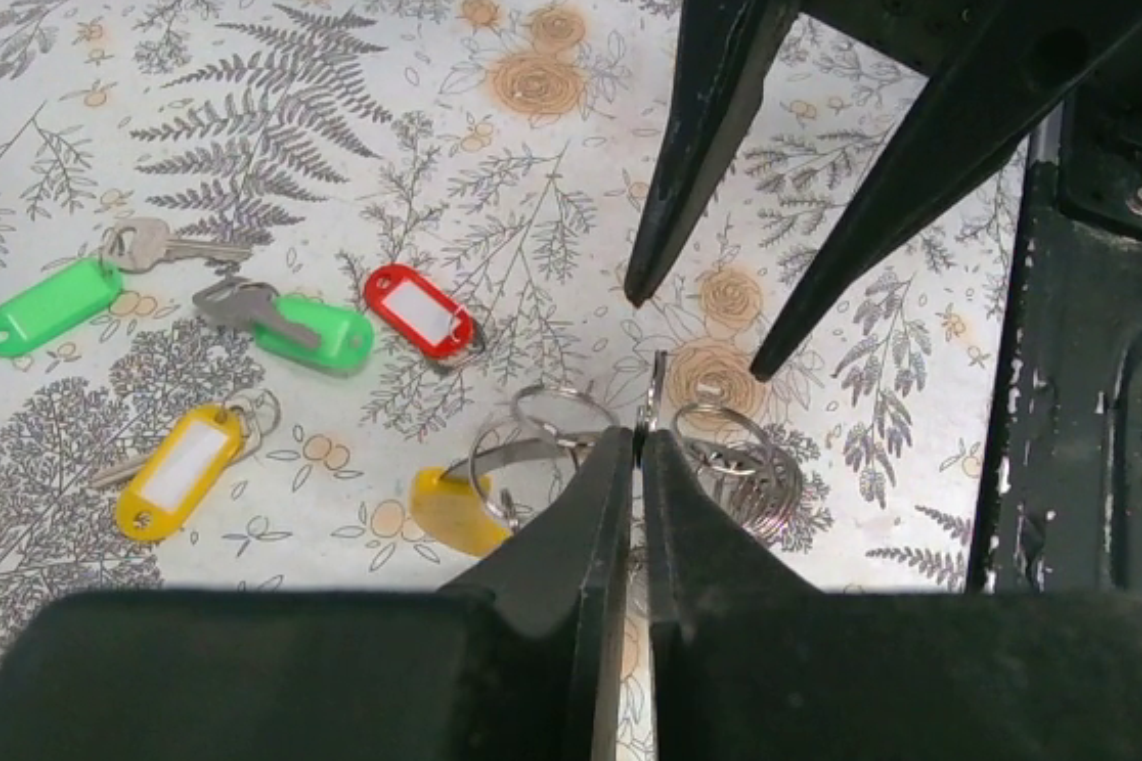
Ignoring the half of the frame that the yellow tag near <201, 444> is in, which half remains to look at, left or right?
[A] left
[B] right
B
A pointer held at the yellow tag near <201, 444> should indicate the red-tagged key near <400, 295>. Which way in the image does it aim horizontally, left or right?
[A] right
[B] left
A
